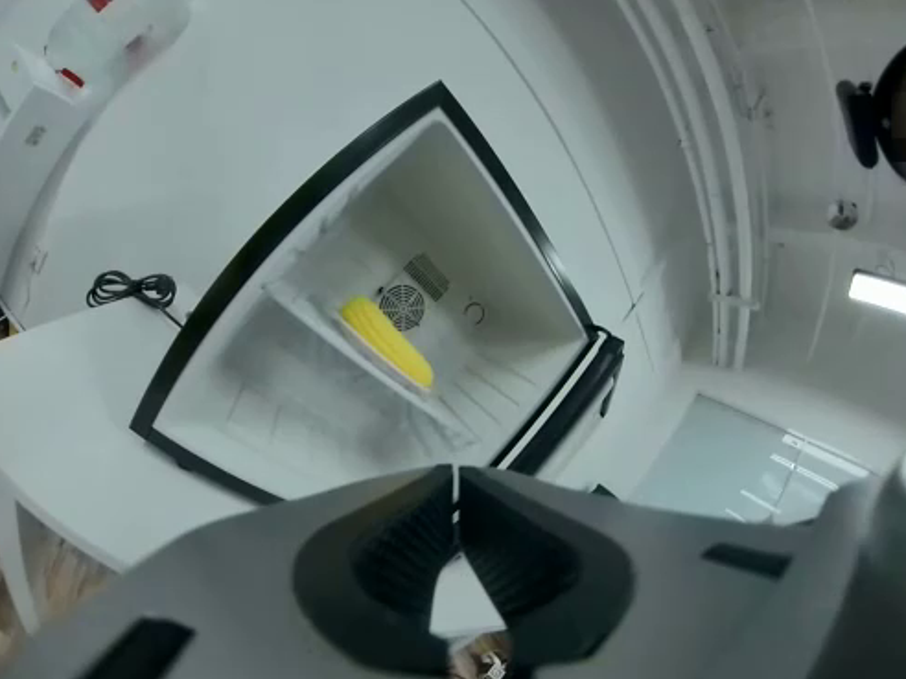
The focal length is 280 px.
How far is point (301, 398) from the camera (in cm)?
41.3
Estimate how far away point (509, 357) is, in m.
0.474
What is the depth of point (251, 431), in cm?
27.2
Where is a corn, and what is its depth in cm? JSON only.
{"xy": [387, 345], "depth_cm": 33.7}
